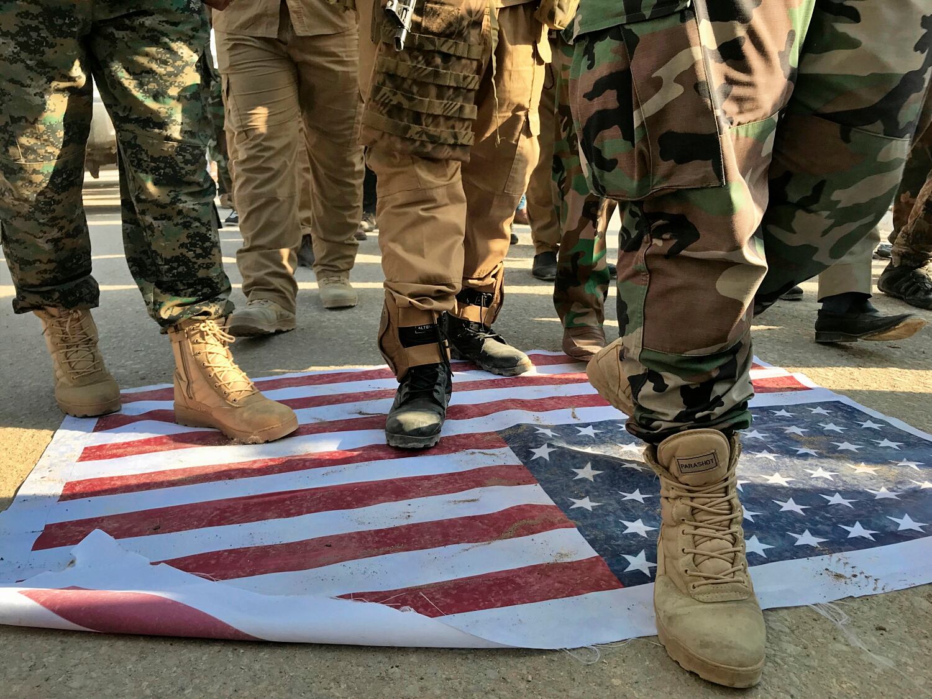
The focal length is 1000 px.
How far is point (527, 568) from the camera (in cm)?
138.2
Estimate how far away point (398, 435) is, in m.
1.690
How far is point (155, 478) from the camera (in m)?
1.611
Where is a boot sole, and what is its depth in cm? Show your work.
Pixel: (231, 432)
Edge pixels: (175, 417), (296, 429)
Size in the image = √((296 − 175)² + (429 − 417)²) = 122 px
Actual size ≈ 21.2 cm
Distance from the camera = focal length × actual size ÷ size in the image = 1000 × 21.2 ÷ 122 = 173.8 cm
